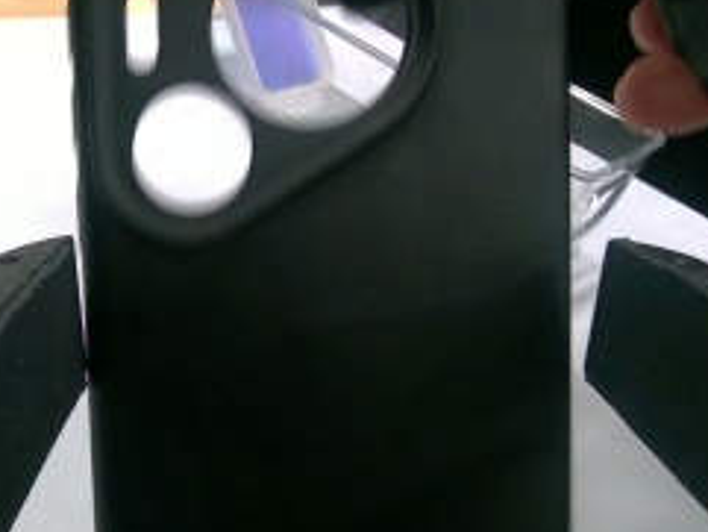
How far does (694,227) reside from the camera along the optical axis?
0.436m

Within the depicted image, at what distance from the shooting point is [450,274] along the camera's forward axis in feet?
0.307

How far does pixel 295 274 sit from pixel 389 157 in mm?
21

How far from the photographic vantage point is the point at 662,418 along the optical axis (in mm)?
88

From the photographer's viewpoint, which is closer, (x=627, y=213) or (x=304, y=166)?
(x=304, y=166)

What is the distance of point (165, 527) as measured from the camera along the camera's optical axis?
0.087 meters

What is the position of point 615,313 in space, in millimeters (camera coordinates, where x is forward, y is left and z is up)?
(96, -37, -7)

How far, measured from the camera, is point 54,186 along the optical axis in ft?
0.871

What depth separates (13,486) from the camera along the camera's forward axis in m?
0.070

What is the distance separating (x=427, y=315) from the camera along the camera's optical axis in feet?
0.305

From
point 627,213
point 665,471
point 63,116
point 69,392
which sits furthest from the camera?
point 627,213

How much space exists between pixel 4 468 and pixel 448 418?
58 mm

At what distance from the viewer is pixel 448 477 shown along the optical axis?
93 millimetres

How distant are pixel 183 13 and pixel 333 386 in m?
0.062

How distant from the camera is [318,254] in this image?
9.1 centimetres

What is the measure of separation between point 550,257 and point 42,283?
0.071m

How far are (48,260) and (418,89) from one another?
0.057 m

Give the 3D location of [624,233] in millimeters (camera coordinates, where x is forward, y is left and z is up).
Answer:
(402, -158, 19)

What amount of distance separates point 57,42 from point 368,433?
1.203 ft

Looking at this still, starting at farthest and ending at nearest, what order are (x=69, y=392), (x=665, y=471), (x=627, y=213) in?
(x=627, y=213), (x=665, y=471), (x=69, y=392)

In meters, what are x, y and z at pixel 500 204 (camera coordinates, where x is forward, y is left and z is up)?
(0.095, -0.021, 0.009)

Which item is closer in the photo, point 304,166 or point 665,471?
point 304,166

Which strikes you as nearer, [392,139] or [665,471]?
[392,139]
